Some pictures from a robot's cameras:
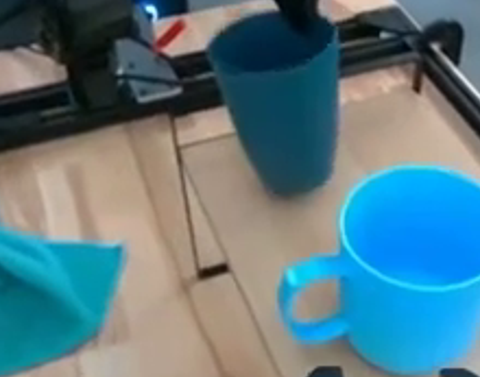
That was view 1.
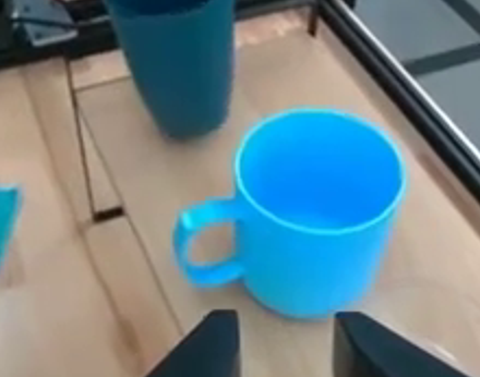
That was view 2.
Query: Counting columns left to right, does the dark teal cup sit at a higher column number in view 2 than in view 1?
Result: no
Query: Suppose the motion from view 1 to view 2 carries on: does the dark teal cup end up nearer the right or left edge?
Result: left
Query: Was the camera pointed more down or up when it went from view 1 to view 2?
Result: down
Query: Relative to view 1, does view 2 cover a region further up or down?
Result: down
